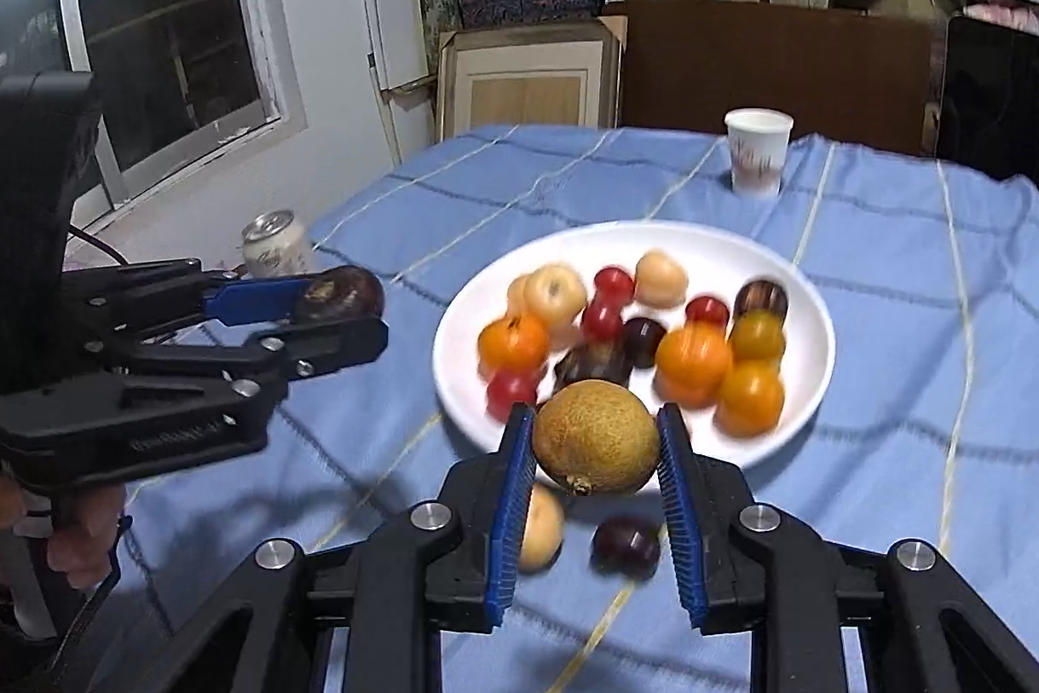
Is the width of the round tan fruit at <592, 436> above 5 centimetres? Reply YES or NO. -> NO
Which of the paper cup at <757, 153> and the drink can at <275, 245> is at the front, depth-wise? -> The drink can is nearer.
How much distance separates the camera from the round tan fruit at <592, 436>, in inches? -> Approximately 4.1 inches.
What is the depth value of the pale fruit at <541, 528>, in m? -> Looks like 0.225 metres.
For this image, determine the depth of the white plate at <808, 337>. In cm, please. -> 32.4 centimetres, roughly.
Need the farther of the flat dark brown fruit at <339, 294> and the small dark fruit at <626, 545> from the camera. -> The small dark fruit lies farther out.
